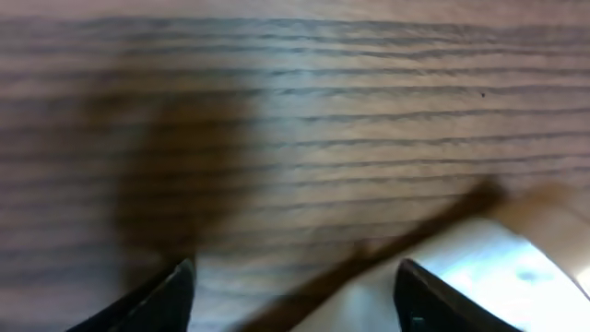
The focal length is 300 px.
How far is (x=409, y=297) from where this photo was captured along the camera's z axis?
3.25 inches

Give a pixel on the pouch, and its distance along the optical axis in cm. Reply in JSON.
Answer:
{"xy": [516, 268], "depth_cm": 11.1}

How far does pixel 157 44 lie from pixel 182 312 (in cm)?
7.8

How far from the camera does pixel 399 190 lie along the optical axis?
114mm

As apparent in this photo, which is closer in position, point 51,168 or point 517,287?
point 51,168

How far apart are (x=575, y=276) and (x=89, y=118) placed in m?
0.170

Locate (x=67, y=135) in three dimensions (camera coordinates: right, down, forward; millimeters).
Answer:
(-63, -8, 83)

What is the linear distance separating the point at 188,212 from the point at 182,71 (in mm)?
43

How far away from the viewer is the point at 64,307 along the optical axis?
0.293 ft

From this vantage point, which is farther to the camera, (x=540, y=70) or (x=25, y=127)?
(x=540, y=70)

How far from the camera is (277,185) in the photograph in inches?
3.99

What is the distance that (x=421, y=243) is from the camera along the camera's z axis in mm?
121

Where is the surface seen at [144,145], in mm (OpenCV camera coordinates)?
(-44, -6, 89)

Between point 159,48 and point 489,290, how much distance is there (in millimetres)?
141

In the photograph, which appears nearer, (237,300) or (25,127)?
(25,127)

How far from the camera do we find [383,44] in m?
0.104

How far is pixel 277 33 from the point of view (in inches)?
3.70

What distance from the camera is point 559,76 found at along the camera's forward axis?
0.127 meters
